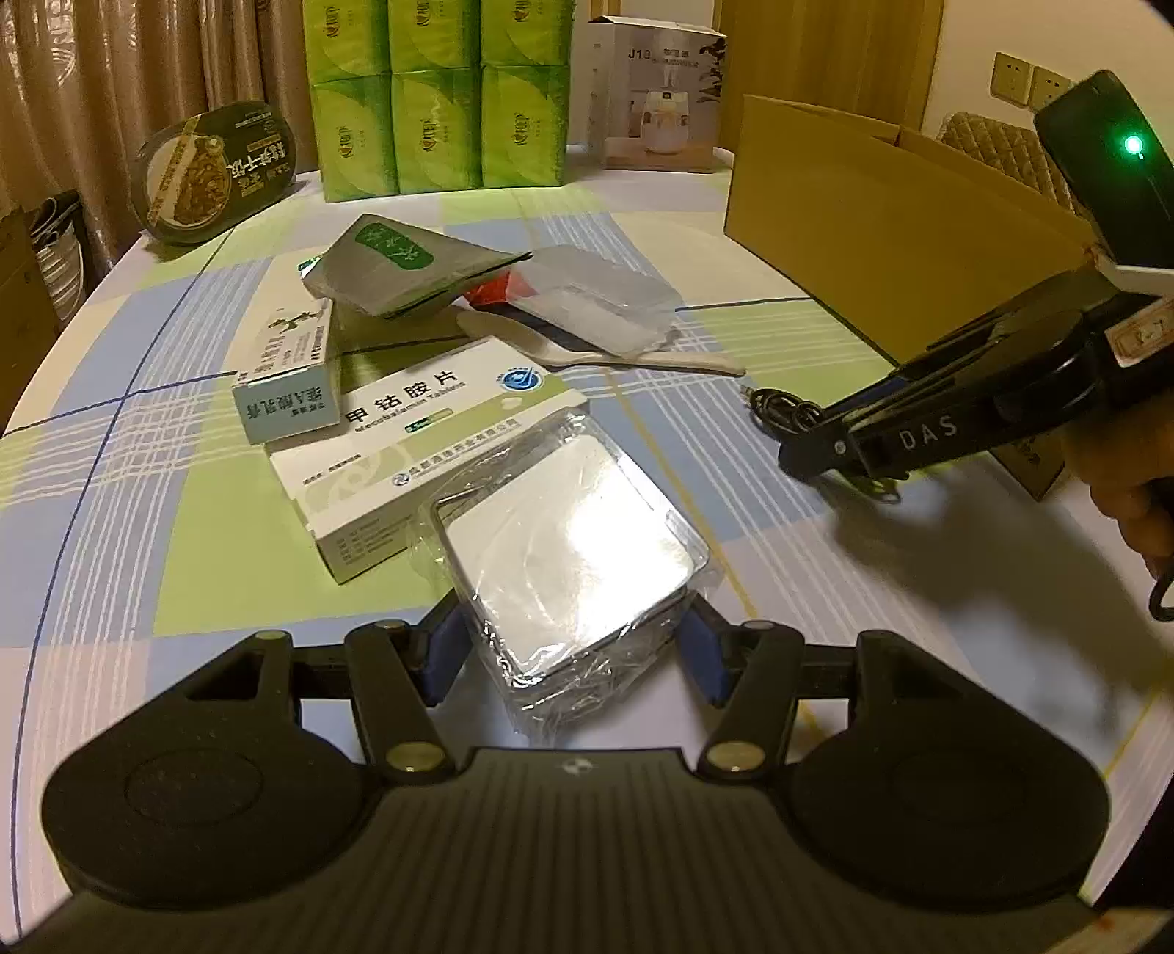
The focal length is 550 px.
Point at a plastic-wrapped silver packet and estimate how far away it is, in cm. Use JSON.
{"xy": [566, 544], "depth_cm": 14.5}
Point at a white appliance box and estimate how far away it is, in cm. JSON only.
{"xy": [661, 96], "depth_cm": 50.3}
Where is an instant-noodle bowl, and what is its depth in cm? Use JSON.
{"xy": [213, 177], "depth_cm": 39.6}
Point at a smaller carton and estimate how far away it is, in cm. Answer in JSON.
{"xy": [290, 368], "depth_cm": 18.0}
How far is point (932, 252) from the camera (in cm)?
24.9
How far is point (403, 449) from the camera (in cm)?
19.6
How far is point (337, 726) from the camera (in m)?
0.140
